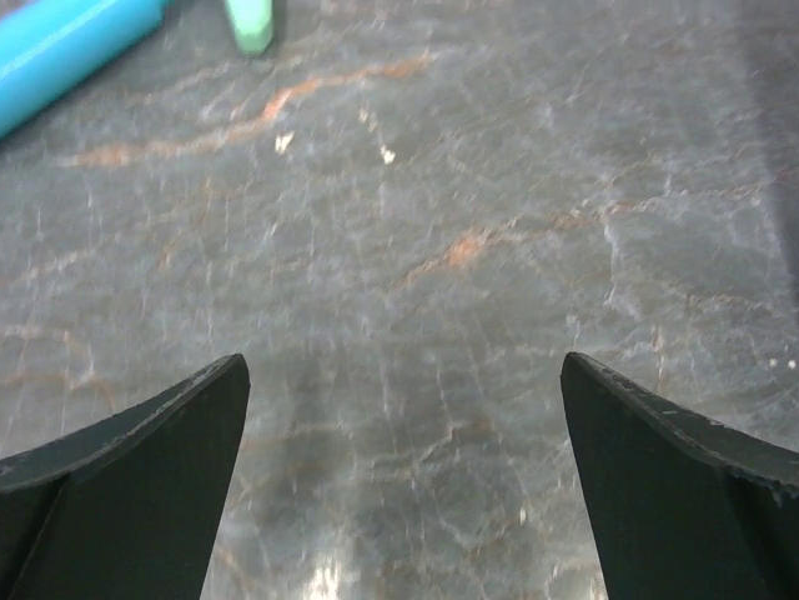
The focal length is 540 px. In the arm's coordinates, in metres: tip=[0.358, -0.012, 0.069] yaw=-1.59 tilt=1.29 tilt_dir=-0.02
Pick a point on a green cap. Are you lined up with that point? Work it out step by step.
Green cap: pixel (247, 30)
Where the gripper would land if lowered vertically: (410, 412)
Error right in the picture: about -0.071 m
Error up in the picture: about 0.167 m
Picture right, in the arm's axes = (cos(yaw), sin(yaw)) = (cos(-1.59), sin(-1.59)) = (-0.019, -1.000)
Picture up, in the arm's axes = (-sin(yaw), cos(yaw)) = (1.000, -0.019)
Move = error right * picture right + error up * picture up = -0.071 * (-0.019, -1.000) + 0.167 * (1.000, -0.019) = (0.168, 0.068) m
Target = tip + move = (0.358, -0.012) + (0.168, 0.068) = (0.526, 0.056) m
Length of the move = sqrt(0.168^2 + 0.068^2) = 0.181 m
Lined up (within 0.02 m)? 0.181 >= 0.02, so no
